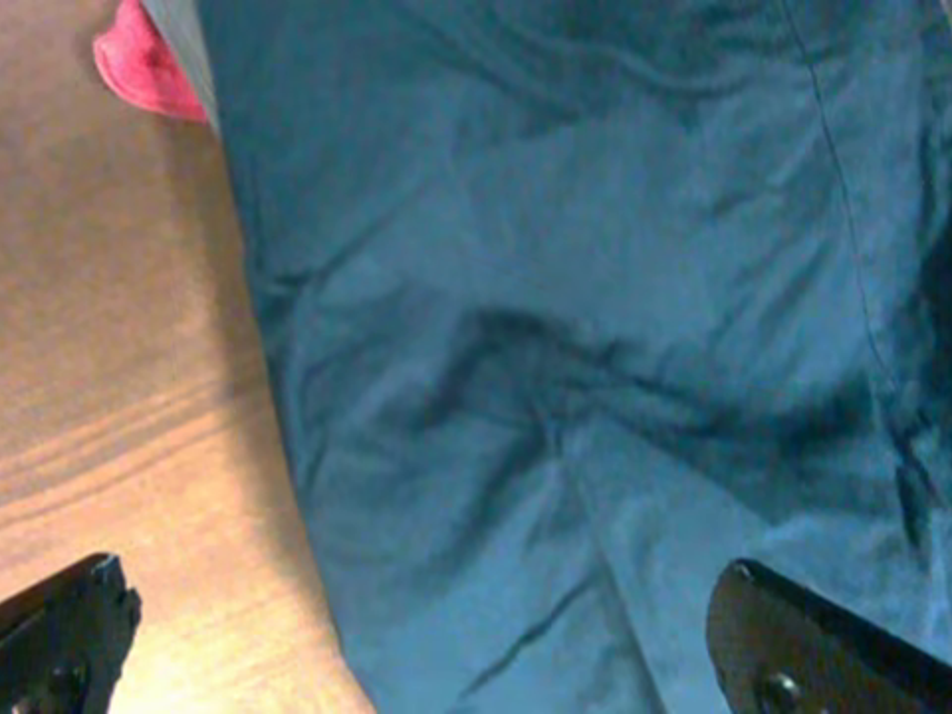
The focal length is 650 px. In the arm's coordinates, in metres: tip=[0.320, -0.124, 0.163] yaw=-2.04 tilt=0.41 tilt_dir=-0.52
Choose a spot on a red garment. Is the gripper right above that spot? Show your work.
Red garment: at (139, 70)
Going straight down, the gripper lands at: (412, 456)
Error right in the image ≈ -0.106 m
Error up in the image ≈ 0.141 m
Image right, in the arm's axes = (cos(yaw), sin(yaw)) = (cos(-2.04), sin(-2.04)) = (-0.452, -0.892)
Image up, in the arm's axes = (-sin(yaw), cos(yaw)) = (0.892, -0.452)
Move = error right * image right + error up * image up = -0.106 * (-0.452, -0.892) + 0.141 * (0.892, -0.452) = (0.174, 0.031) m
Target = tip + move = (0.320, -0.124) + (0.174, 0.031) = (0.494, -0.093) m
Length of the move = sqrt(0.174^2 + 0.031^2) = 0.177 m
Lined up (within 0.02 m)? 0.177 >= 0.02, so no
